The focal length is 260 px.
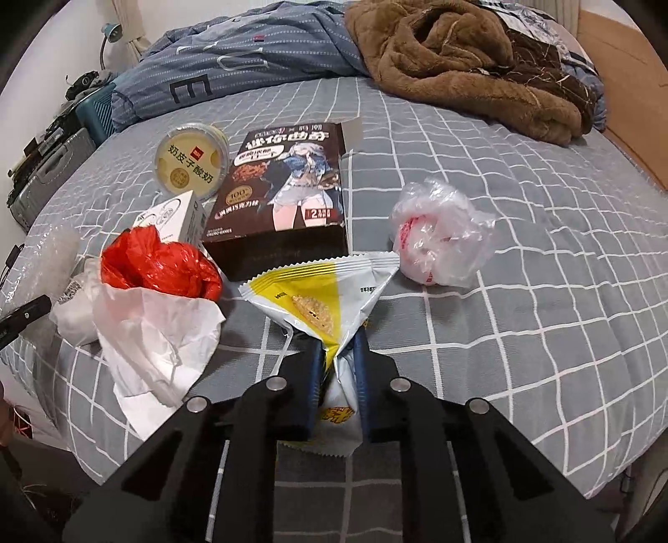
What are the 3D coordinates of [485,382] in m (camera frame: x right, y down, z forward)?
(0.083, 0.064, 0.121)

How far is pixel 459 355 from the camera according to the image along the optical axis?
0.133 meters

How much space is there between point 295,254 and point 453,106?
1.529ft

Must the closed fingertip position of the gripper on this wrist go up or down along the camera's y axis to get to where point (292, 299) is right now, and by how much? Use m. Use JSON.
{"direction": "up", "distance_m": 0.023}

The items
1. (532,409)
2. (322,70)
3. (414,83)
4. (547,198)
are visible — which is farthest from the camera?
(322,70)

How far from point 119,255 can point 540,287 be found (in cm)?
29.4

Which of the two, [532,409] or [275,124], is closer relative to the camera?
[532,409]

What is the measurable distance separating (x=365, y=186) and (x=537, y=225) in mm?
178

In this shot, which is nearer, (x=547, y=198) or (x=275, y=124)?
(x=547, y=198)

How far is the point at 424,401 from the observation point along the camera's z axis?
0.223ft

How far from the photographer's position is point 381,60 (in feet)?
1.469

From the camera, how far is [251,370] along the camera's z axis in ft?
0.432

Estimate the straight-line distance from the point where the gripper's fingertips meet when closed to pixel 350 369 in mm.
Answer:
27

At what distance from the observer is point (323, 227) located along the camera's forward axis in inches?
5.49

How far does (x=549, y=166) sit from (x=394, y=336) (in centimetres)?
35.6

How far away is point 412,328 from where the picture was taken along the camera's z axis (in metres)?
0.146

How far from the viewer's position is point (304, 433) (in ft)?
0.207

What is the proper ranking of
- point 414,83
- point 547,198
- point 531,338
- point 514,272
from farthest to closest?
1. point 414,83
2. point 547,198
3. point 514,272
4. point 531,338

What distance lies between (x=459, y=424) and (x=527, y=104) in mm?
504

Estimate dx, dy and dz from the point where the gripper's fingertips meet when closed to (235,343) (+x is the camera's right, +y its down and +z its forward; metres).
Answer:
(-0.065, 0.007, 0.013)

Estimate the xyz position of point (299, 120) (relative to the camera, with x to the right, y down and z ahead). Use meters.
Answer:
(-0.069, -0.251, 0.371)

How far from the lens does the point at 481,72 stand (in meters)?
0.341

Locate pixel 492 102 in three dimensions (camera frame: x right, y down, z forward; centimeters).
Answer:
(27.4, -30.7, 32.9)

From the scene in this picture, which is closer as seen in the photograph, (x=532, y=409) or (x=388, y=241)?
(x=532, y=409)

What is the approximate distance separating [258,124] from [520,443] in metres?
0.492

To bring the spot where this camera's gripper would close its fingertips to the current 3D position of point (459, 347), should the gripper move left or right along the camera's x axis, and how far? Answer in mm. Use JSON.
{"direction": "right", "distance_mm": 70}

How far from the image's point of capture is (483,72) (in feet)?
1.107
